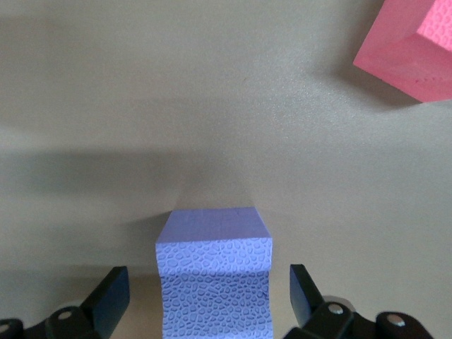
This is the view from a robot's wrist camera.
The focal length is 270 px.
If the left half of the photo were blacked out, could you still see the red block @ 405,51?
Yes
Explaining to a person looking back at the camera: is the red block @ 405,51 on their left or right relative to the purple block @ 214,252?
Left
